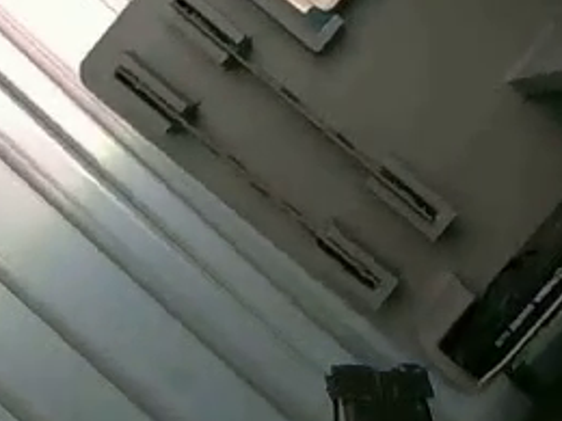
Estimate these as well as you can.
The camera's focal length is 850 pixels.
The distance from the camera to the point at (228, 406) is 14.9 inches.
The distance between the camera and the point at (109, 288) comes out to 14.8 inches.
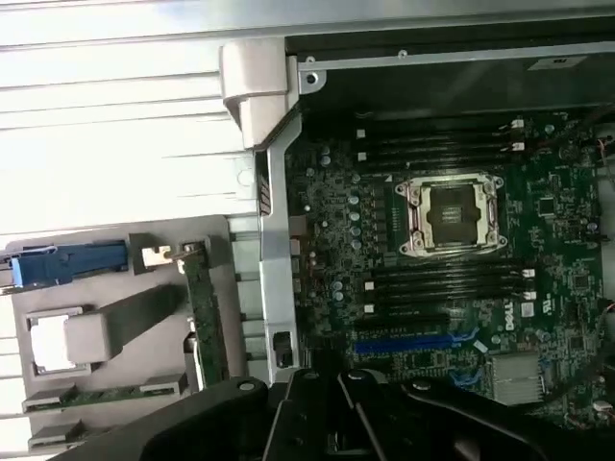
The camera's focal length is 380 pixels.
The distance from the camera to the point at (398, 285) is 14.0 inches.
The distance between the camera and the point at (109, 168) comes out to 14.6 inches.
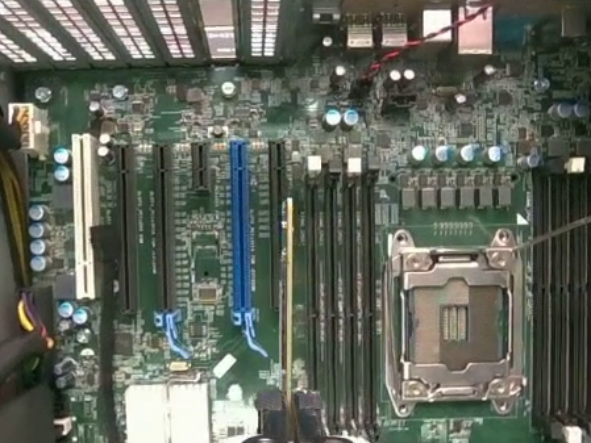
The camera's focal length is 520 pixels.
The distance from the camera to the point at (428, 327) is 11.3 inches.
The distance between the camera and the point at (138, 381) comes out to 10.9 inches.
